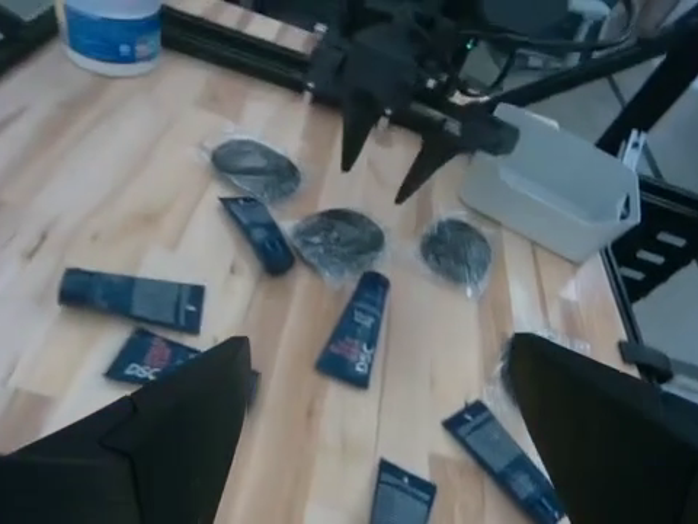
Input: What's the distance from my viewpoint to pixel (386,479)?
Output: 33.3 centimeters
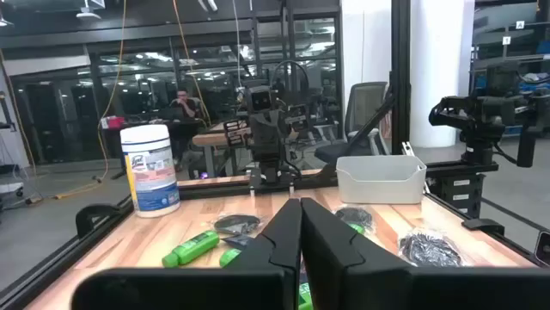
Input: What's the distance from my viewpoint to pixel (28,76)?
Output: 449.6 centimeters
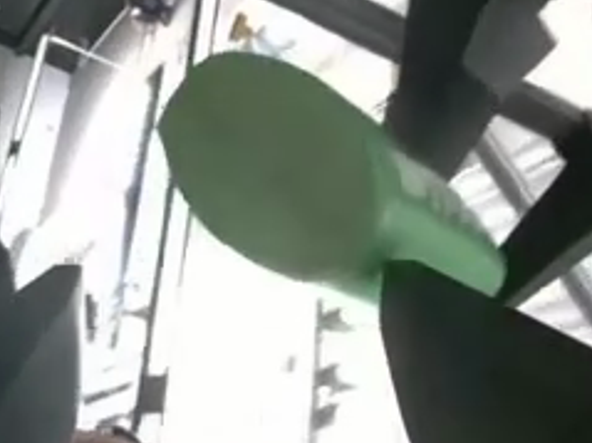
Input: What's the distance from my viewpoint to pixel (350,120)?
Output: 10.5 centimeters
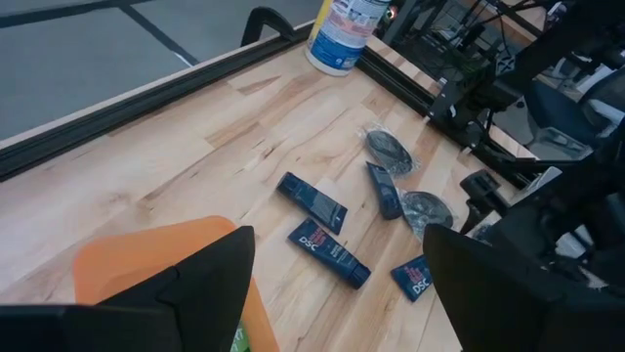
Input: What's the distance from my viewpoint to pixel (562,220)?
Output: 34.3 centimeters
